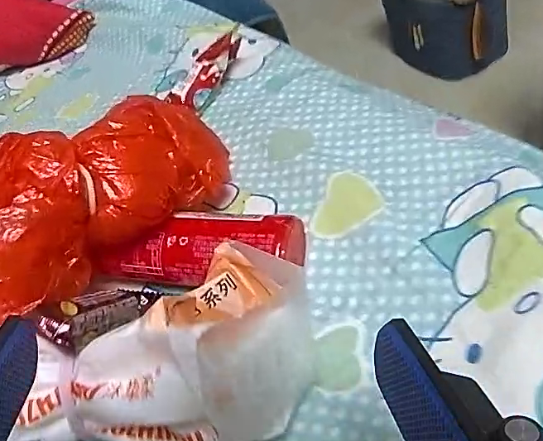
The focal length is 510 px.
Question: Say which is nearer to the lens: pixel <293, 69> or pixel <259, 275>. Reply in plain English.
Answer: I'd say pixel <259, 275>.

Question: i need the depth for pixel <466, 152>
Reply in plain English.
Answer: It's about 22.6 cm away.

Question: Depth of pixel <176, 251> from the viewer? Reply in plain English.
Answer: 20.2 cm from the camera.

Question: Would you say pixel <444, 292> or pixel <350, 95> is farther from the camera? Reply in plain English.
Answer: Pixel <350, 95> lies farther out.

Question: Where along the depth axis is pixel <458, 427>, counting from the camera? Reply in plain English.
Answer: The depth is 7.9 cm.

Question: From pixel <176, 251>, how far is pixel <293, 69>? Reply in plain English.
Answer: 16.5 cm or so.

